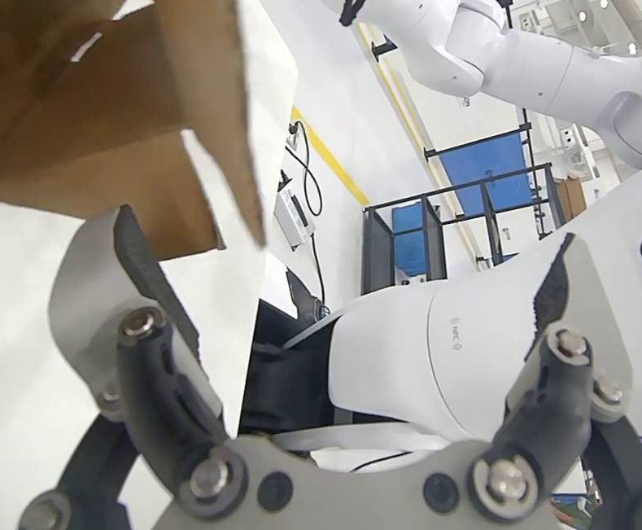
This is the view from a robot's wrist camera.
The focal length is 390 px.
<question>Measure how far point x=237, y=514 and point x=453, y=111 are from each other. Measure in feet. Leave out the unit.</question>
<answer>13.2</answer>
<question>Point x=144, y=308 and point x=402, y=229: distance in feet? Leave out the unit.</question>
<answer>8.2</answer>
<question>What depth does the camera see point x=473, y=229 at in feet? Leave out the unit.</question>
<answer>13.0</answer>
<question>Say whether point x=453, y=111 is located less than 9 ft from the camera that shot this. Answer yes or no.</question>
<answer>No</answer>
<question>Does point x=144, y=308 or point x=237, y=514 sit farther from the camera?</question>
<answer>point x=144, y=308</answer>
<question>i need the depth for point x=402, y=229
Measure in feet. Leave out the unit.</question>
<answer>8.3</answer>
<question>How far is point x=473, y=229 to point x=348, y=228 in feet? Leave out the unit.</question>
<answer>7.6</answer>
